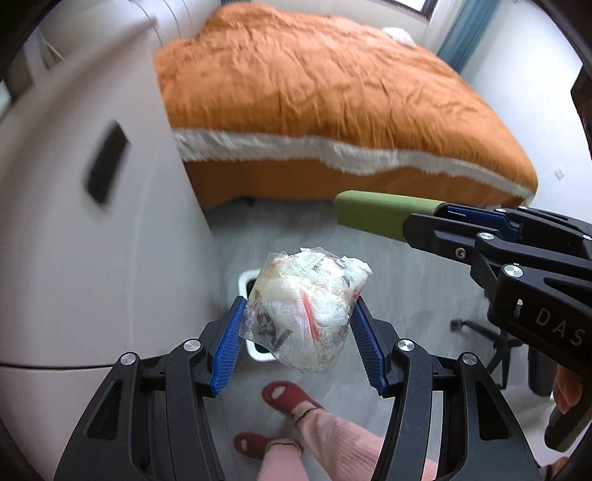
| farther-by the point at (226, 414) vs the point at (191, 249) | 19.2 cm |
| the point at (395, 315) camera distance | 83.6 cm |
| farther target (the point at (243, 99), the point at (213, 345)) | the point at (243, 99) |
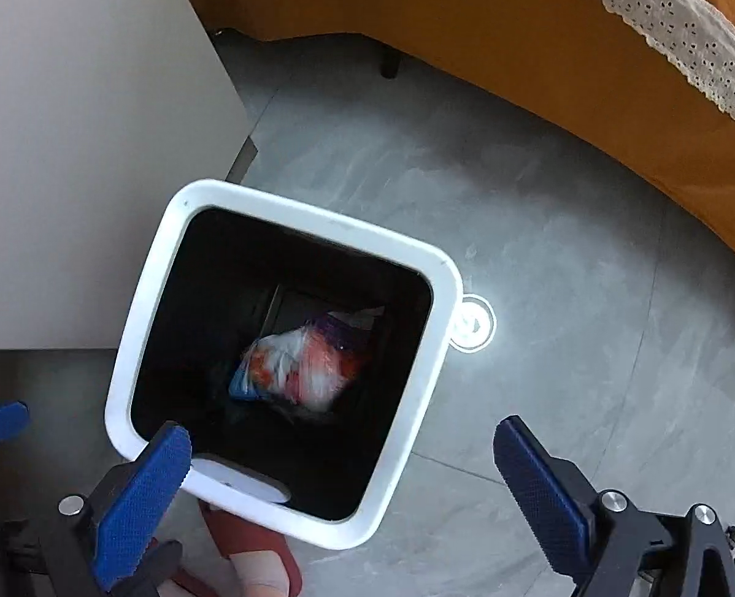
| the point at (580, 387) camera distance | 51.4 cm |
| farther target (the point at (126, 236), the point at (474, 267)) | the point at (474, 267) |
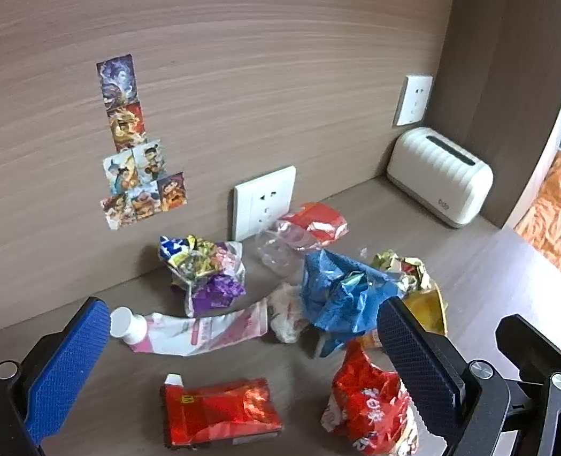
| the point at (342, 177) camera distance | 49.3 cm |
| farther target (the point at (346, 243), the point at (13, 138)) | the point at (346, 243) |
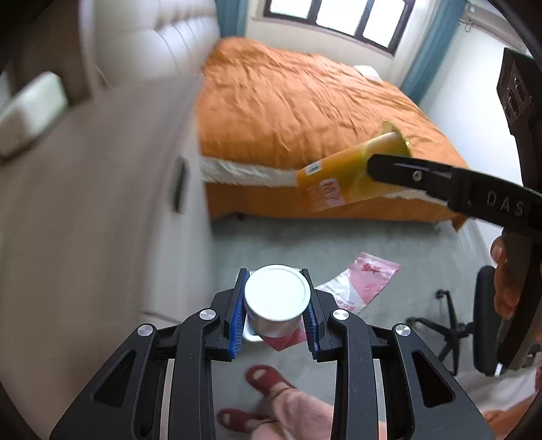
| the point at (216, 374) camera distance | 66.4 cm |
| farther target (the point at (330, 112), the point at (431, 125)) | the point at (431, 125) |
